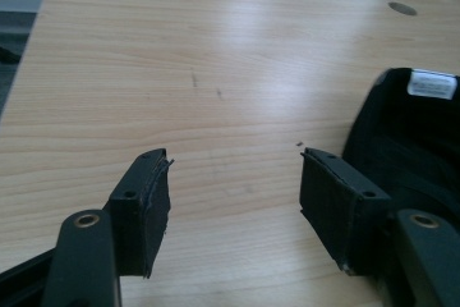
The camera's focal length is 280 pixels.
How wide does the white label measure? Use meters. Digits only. 0.018
